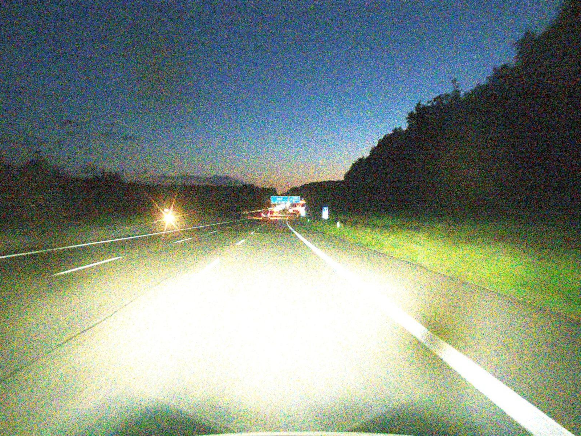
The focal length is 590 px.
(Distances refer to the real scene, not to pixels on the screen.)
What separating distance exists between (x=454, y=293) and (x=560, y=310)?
2.68 meters

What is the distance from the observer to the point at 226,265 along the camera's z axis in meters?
18.6

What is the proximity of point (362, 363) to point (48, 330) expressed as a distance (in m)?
4.25

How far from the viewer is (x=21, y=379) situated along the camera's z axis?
544 centimetres

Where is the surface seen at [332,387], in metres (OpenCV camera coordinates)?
(0.39, 1.50, 5.46)

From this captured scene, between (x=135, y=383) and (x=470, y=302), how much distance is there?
297 inches

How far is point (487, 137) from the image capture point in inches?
2012

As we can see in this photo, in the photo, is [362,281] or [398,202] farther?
[398,202]

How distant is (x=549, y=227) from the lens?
63.4 ft

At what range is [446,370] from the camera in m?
6.10

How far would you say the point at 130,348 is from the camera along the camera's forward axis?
22.3ft

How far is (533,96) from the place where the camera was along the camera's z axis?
43460mm

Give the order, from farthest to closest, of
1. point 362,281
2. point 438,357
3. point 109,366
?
point 362,281, point 438,357, point 109,366

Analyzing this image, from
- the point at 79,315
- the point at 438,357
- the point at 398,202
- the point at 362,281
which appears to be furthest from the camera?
the point at 398,202

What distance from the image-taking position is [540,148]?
3421cm

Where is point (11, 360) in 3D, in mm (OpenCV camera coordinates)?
(-2932, 1427, 6118)

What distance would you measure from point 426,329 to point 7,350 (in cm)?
543

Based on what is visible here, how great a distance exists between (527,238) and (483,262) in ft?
17.6

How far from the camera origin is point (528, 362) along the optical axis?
650 cm

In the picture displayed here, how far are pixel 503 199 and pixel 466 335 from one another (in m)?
20.5

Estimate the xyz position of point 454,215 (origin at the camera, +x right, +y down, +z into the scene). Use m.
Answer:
(9.31, -0.15, 33.49)

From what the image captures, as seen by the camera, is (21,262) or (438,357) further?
(21,262)

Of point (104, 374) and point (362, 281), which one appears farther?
point (362, 281)
